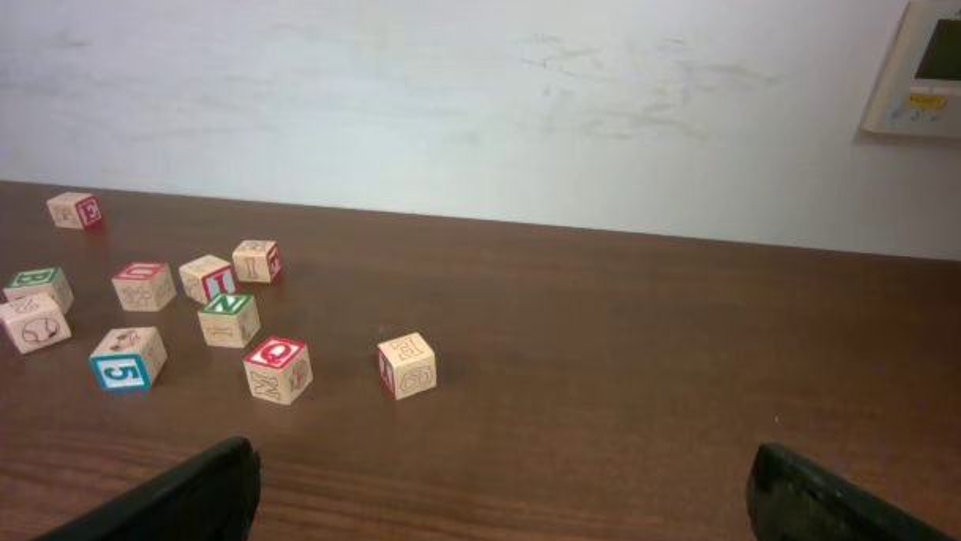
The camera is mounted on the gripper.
Would moving the pale block at [405, 351] rightward in the camera view bring it horizontally closer to the blue-marked end cube at [120, 372]? Answer: no
To drag the blue-marked end cube at [120, 372] away from the centre of the photo, which way should it be pulled, left or right? Answer: left
Are both of these false from the camera's view: 'the pale block at [405, 351] is right of the gripper' and 'the gripper is left of the pale block at [405, 351]'? Answer: yes
